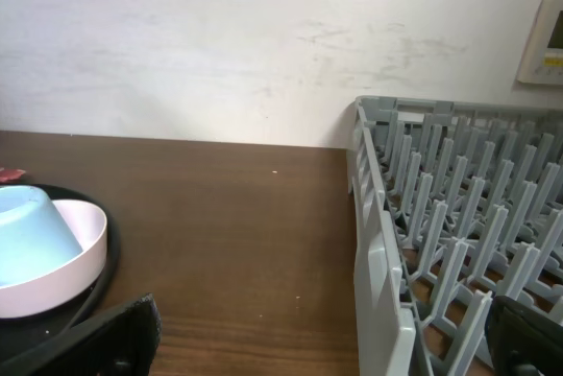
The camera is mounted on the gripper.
(1) Which direction in the camera image, left or right, would you advise sending the gripper so it ends up nearer the cup?
Solution: left
(2) If the gripper's shell got scuffed by the cup, which side, right or left in the camera's view, would the scuff least likely be on?
Solution: right
